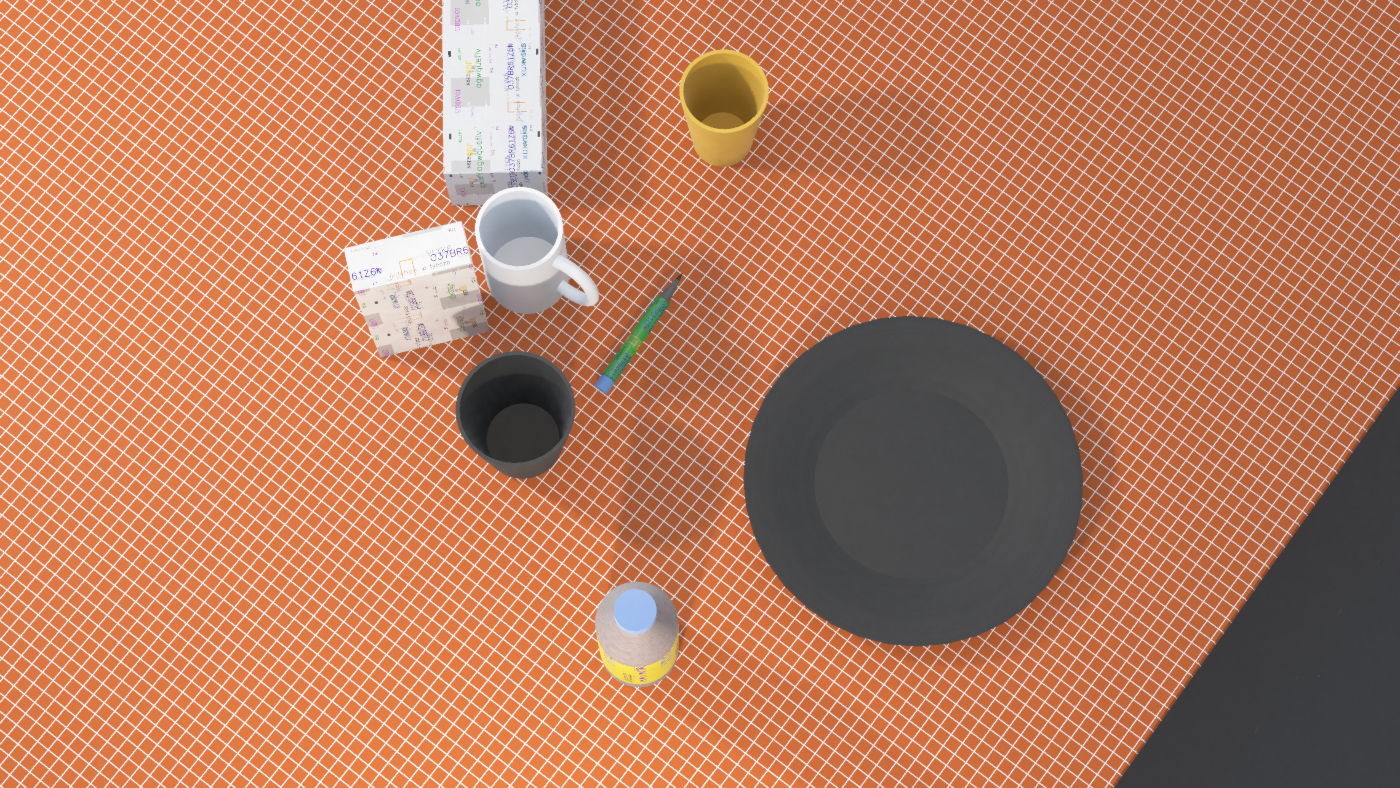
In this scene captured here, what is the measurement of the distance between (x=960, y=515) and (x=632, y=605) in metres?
0.308

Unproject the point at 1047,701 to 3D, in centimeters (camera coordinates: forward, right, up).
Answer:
(196.6, 26.3, -23.2)

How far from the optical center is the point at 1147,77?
6.891 feet

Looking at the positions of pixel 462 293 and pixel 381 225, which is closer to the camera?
pixel 462 293

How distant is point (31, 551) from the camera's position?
199.4 centimetres

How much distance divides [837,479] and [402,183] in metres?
0.421

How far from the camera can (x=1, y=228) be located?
206.3 cm

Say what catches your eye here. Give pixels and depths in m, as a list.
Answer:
- bottle (637, 634): 1.839 m
- cup (723, 104): 2.074 m

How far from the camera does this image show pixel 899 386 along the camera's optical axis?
202.6 centimetres

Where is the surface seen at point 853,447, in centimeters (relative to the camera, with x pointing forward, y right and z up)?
(201.4, 11.9, -4.1)

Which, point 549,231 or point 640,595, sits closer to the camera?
point 640,595

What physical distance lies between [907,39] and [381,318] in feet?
1.624

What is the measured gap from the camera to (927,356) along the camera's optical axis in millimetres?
2025

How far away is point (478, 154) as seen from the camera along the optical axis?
2.002 metres

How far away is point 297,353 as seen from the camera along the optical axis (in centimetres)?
203.6

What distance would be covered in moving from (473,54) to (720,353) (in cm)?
30.2

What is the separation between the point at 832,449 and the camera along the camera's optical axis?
6.605 ft
